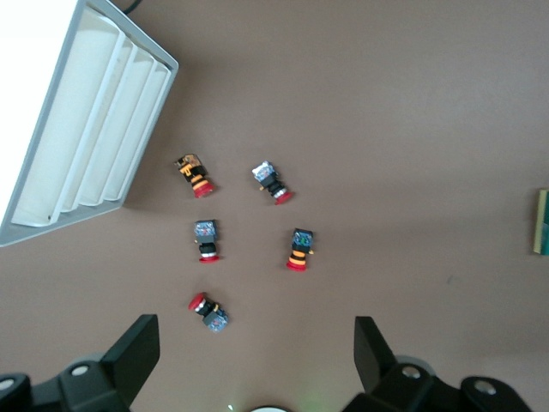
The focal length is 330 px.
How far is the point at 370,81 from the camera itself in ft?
1.929

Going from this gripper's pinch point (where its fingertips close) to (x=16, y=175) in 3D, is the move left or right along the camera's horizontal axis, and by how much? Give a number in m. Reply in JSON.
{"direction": "left", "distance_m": 0.255}

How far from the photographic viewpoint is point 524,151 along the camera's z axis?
1.993ft

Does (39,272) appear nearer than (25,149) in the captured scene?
No

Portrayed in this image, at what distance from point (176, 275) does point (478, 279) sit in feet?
1.945

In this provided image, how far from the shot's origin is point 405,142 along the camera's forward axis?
605 millimetres

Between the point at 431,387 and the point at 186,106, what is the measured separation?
1.936 ft

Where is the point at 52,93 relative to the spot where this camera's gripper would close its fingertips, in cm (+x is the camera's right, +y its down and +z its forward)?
(-21.4, -17.8, 16.4)

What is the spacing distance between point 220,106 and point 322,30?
0.222 m

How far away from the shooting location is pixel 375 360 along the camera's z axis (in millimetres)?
117

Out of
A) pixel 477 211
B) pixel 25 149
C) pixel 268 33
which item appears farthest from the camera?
pixel 477 211

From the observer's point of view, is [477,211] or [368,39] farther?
[477,211]

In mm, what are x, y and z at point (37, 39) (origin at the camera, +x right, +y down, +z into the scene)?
(-228, -162, 314)

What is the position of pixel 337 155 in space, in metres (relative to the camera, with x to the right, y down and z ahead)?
(0.110, -0.099, 0.610)

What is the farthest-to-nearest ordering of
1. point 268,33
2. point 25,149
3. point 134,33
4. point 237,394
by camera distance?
point 237,394, point 268,33, point 134,33, point 25,149

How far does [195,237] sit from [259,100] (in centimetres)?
28.1

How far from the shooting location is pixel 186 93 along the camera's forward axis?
593mm

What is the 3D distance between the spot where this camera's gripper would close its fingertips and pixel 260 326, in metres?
0.532

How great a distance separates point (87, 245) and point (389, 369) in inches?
26.31

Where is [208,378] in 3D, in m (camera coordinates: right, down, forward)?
(-0.142, 0.350, 0.687)

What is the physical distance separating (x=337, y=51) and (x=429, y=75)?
0.554 ft

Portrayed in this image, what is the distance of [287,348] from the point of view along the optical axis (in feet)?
2.213

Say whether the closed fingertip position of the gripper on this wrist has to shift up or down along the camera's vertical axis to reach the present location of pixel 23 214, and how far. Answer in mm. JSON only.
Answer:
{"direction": "up", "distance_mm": 57}

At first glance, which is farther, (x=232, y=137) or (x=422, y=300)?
(x=422, y=300)

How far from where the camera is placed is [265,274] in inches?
25.53

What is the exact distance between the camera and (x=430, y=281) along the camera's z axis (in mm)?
649

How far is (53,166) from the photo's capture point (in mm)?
384
